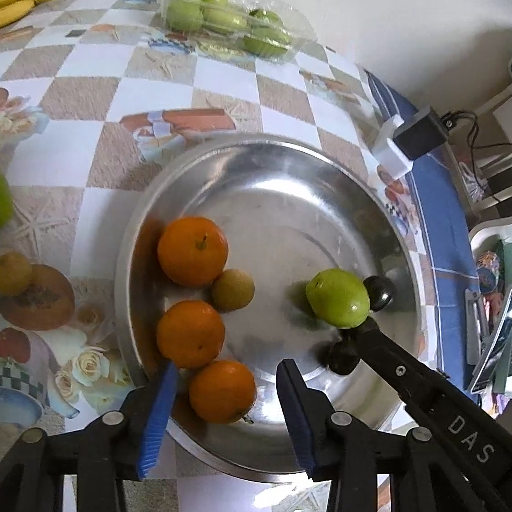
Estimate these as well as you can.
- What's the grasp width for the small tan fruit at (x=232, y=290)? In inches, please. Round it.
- about 1 inch
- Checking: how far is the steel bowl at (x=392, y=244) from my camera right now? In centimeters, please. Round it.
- about 21 centimeters
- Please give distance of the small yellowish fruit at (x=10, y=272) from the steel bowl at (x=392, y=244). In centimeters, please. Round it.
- about 28 centimeters
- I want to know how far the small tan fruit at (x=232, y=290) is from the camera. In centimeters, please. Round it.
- about 16 centimeters
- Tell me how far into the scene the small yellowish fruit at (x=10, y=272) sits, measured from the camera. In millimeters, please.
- about 120 millimeters
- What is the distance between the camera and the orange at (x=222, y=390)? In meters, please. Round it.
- about 0.14 meters
